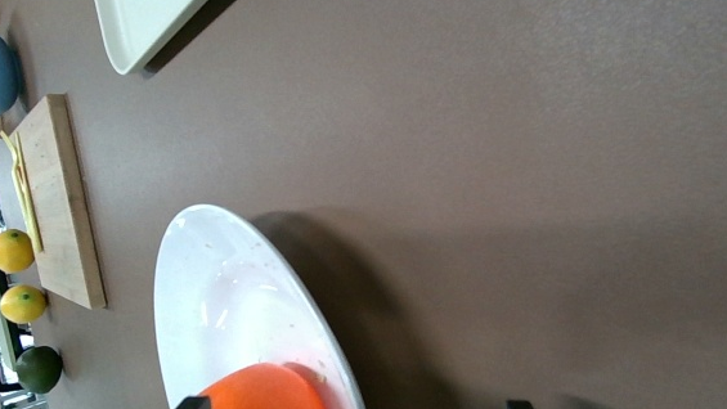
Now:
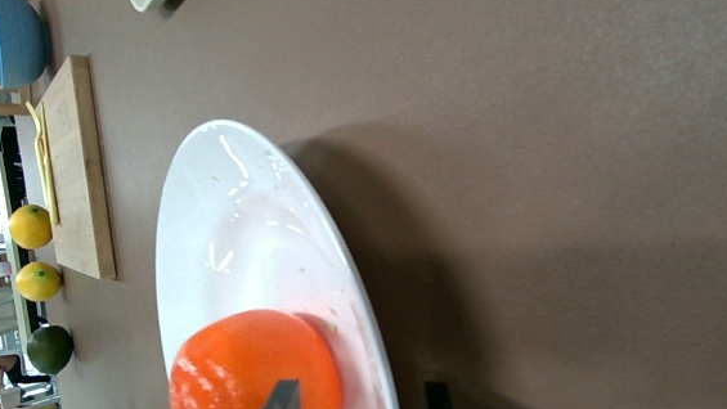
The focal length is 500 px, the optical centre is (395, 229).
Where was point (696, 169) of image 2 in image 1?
[595, 290]
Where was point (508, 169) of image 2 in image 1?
[459, 267]
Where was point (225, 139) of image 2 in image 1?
[215, 221]
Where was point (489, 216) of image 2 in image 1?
[446, 302]
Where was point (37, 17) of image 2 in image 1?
[6, 47]
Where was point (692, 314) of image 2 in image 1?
[598, 395]
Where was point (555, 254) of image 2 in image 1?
[498, 338]
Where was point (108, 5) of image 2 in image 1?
[85, 52]
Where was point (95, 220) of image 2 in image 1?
[83, 253]
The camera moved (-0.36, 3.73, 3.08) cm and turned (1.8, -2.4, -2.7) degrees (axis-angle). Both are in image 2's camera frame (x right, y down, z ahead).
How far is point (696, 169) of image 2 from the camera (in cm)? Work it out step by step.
In image 1: (595, 290)
Lens distortion: small
With the camera's turn undone = (595, 290) rotated by (-1.8, 2.4, 2.7) degrees = (617, 317)
Parallax in y = 317 - 169 = 148 px
Pixels from centre = 317 - 229 = 88 px
Depth = (focal length · move down - pixels from centre · move ahead) / parallax = (500 · 3.73 - 88 · 3.08) / 148 = (1865 - 271.04) / 148 = 1593.96 / 148 = 10.8 cm
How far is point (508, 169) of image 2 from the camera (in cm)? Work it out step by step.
In image 1: (459, 267)
Lens distortion: small
With the camera's turn undone = (459, 267) rotated by (-1.8, 2.4, 2.7) degrees = (478, 287)
Parallax in y = 287 - 169 = 118 px
Pixels from centre = 287 - 229 = 58 px
Depth = (focal length · move down - pixels from centre · move ahead) / parallax = (500 · 3.73 - 58 · 3.08) / 118 = (1865 - 178.64) / 118 = 1686.36 / 118 = 14.3 cm
